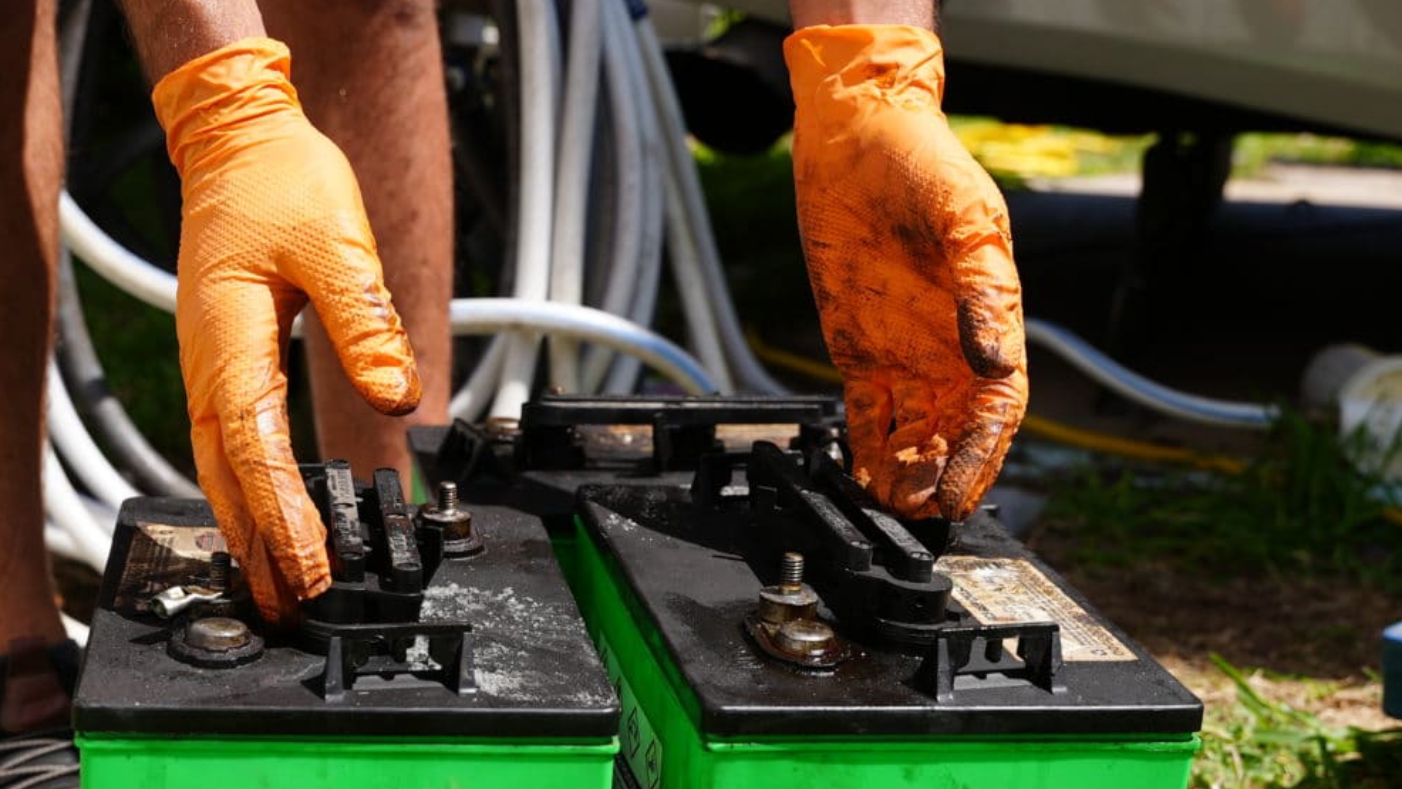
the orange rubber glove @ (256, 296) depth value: 1.00 m
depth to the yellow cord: 2.02 m
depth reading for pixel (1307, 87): 1.90 m
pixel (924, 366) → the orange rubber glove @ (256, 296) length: 0.26 m
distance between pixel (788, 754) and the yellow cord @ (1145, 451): 1.15 m
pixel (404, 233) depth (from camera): 1.35 m
